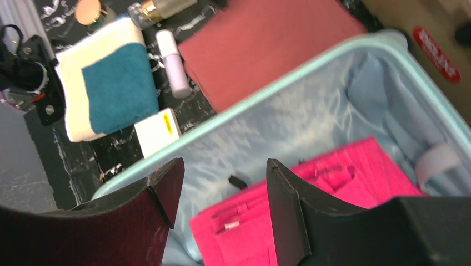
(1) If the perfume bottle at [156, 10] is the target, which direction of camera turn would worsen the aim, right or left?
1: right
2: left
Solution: 1
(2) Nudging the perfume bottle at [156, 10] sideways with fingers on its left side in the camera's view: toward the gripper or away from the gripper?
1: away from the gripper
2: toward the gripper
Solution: 2
